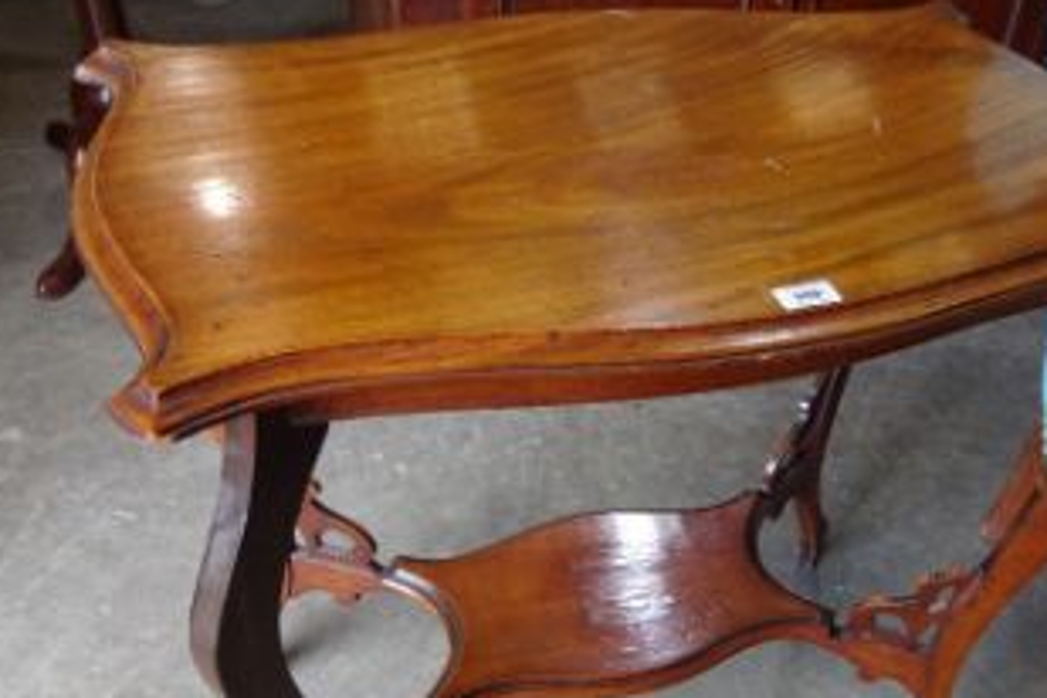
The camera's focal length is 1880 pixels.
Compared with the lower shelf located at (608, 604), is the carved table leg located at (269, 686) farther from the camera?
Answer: no
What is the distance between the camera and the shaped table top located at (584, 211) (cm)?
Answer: 141.8 centimeters
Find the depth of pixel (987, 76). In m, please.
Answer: 1.632 meters
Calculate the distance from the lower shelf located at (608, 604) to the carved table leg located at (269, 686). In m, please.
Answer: 0.432 meters
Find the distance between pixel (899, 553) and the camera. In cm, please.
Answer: 214.2 centimeters
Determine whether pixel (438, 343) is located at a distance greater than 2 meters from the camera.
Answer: no
